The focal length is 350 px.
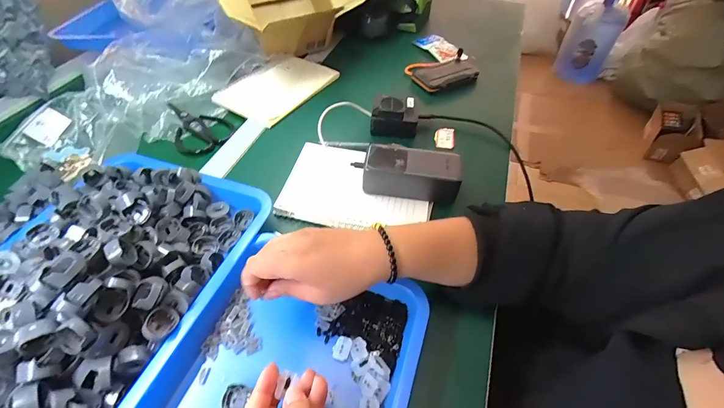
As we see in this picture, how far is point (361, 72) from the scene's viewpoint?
2.238 ft

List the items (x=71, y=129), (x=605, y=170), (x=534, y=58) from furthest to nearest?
(x=534, y=58), (x=605, y=170), (x=71, y=129)

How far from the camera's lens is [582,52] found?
1.745 metres

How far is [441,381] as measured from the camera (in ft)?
1.159

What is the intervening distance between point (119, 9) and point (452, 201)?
818 mm

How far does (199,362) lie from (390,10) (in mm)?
810

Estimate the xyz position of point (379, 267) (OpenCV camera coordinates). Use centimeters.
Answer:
(1.6, 5.8, 32.0)

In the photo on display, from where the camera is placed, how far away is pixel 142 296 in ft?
1.065

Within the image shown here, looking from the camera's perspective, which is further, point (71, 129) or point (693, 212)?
point (71, 129)

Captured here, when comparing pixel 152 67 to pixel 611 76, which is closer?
pixel 152 67

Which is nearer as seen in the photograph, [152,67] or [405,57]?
[152,67]

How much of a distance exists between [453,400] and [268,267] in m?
0.225

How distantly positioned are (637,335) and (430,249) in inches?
7.00

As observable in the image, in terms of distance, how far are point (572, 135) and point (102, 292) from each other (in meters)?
1.618

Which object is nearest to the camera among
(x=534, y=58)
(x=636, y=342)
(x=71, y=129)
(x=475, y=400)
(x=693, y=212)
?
(x=636, y=342)

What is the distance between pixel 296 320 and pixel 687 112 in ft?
6.185

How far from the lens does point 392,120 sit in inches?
21.74

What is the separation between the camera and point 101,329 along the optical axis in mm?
304

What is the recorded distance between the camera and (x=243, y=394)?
1.063 feet

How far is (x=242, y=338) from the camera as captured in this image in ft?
1.169

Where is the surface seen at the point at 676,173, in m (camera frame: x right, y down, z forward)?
(1.304, -0.126, 1.442)

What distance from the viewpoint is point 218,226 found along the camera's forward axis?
1.425 feet

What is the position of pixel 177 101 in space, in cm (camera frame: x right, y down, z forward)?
(-33.0, -18.2, 62.0)
